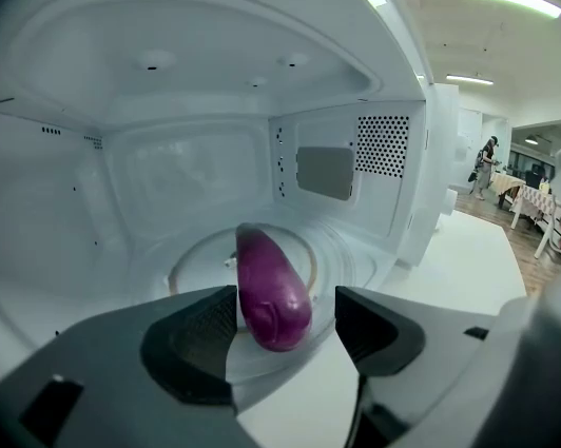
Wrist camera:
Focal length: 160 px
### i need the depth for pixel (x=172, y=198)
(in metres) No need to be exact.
0.22 metres.

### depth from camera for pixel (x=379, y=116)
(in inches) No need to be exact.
5 inches.

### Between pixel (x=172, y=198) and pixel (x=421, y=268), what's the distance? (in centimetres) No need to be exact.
41 centimetres.

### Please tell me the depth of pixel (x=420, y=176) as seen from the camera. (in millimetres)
129 millimetres.

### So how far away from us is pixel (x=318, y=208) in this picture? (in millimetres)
257 millimetres.

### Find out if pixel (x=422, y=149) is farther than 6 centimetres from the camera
Yes.

